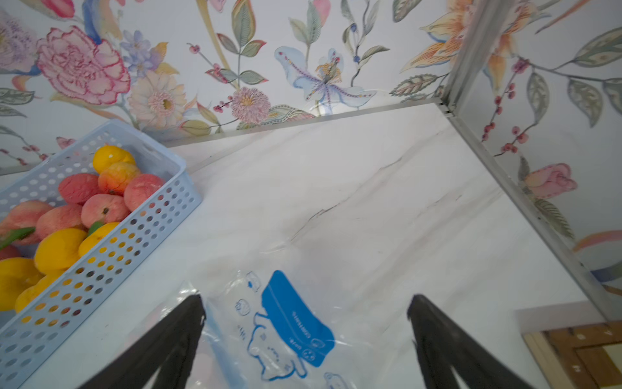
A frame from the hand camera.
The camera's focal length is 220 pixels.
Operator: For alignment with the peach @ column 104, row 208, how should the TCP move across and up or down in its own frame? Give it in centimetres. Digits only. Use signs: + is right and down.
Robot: [-31.9, 9.6]
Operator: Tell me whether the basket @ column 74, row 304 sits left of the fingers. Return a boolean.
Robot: True
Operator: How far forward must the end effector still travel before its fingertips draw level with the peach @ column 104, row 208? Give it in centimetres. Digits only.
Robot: 22.9
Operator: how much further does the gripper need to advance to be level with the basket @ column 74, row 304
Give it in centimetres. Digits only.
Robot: 12.0
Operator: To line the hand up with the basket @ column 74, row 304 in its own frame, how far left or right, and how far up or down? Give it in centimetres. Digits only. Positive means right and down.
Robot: [-29.4, 16.2]
